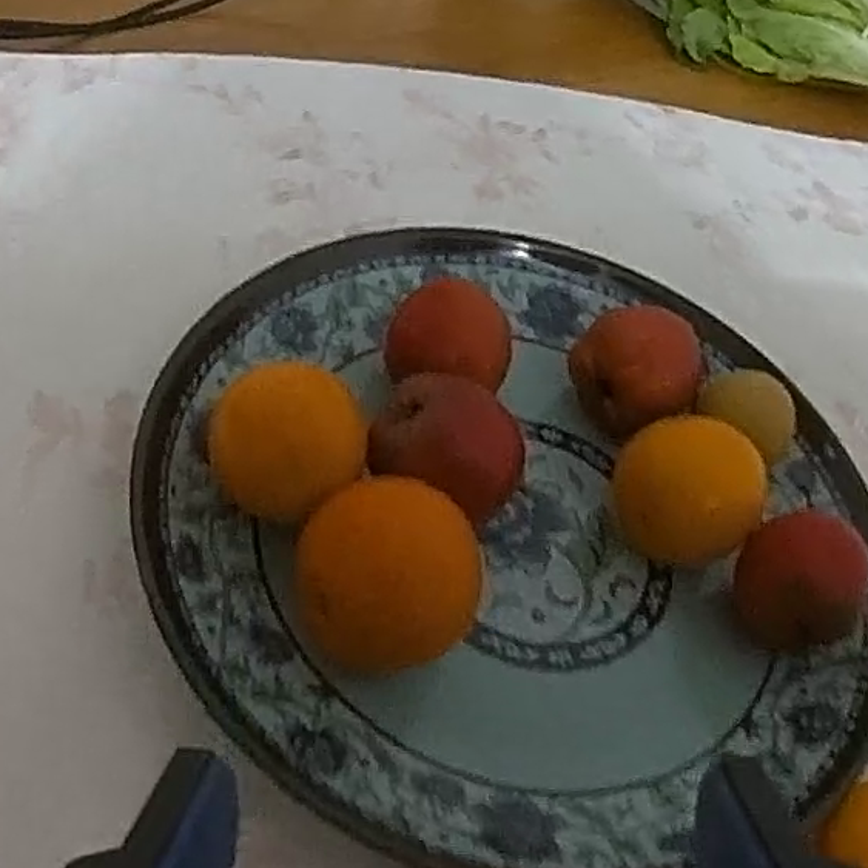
(1) Any idea how wide the orange at column 384, row 555 is? (Unit: centimetres) Format: JSON
Solution: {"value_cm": 3.3}
